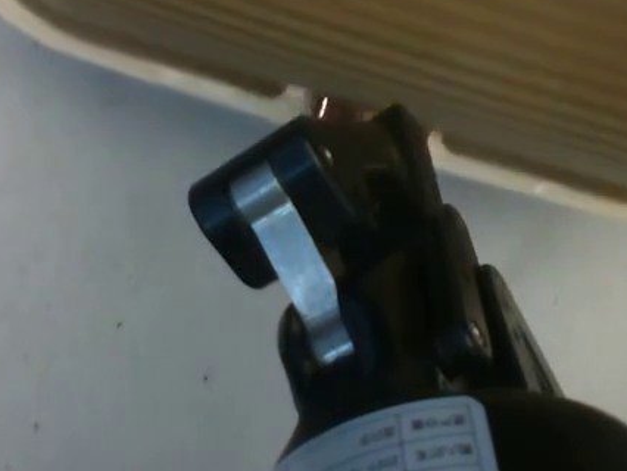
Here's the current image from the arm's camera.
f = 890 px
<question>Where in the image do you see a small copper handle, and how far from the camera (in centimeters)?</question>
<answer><318, 102>, 31.8 centimetres</answer>
